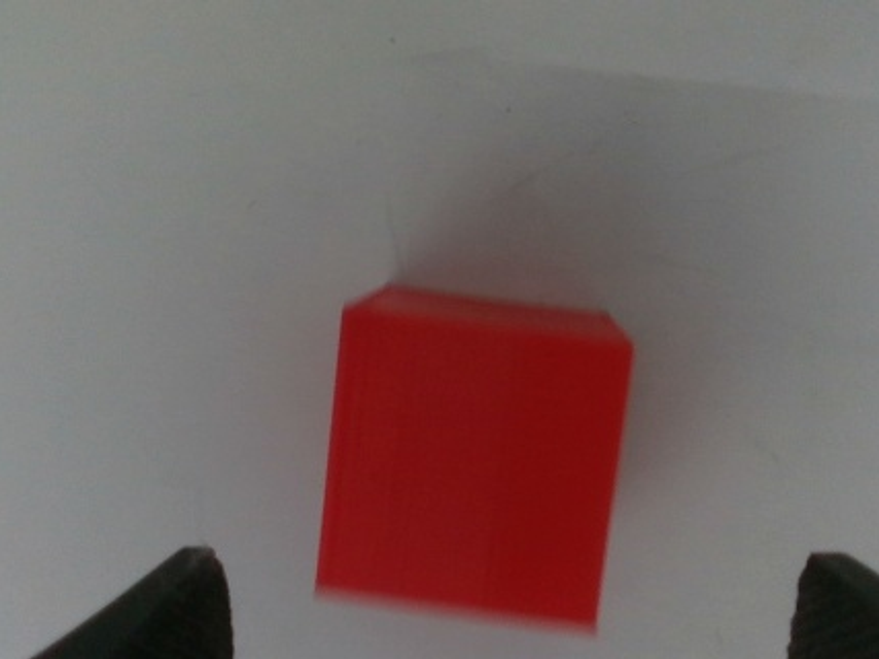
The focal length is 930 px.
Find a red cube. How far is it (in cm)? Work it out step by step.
Location: (476, 458)
Edges: (329, 435), (617, 475)
Size in the image = √((617 − 329)² + (475 − 435)²) = 291 px
Physical size ≈ 5.1 cm
Depth = focal length × physical size ÷ size in the image = 930 × 5.1 ÷ 291 = 16.3 cm
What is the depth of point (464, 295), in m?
0.20
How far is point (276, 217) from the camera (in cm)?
20.3
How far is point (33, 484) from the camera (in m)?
0.22
